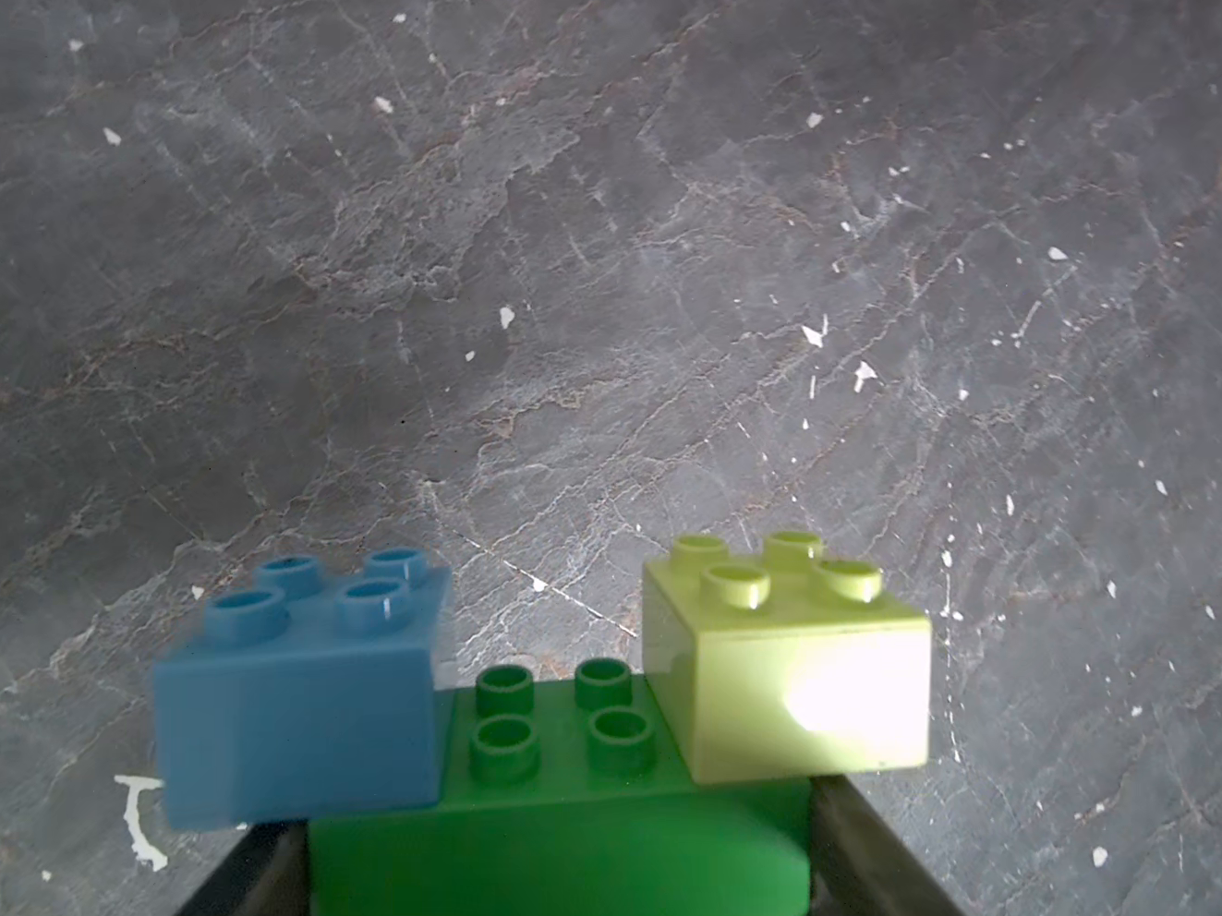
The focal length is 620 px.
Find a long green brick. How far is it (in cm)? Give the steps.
Location: (573, 847)
Opposite edges: (310, 831), (808, 781)
Span in pixels = sqrt((808 - 310)^2 + (831 - 781)^2) = 501 px
True span: about 5.9 cm
Depth = focal length * true span / span in pixels = 620 * 5.9 / 501 = 7.3 cm
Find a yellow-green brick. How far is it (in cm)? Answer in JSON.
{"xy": [788, 658], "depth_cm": 7.4}
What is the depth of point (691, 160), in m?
0.214
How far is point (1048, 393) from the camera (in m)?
0.255
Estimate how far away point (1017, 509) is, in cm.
24.6
